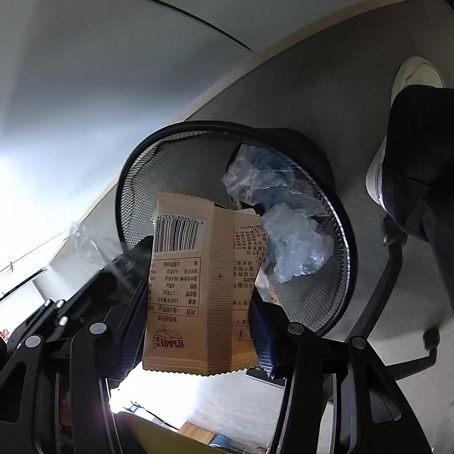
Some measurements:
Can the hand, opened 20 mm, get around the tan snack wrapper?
no
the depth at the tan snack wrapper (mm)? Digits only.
108
